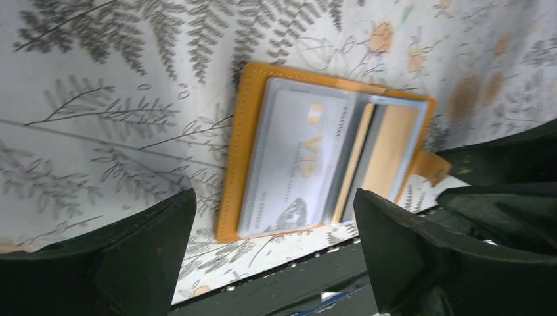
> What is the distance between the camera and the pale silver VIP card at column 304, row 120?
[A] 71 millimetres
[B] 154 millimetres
[B]
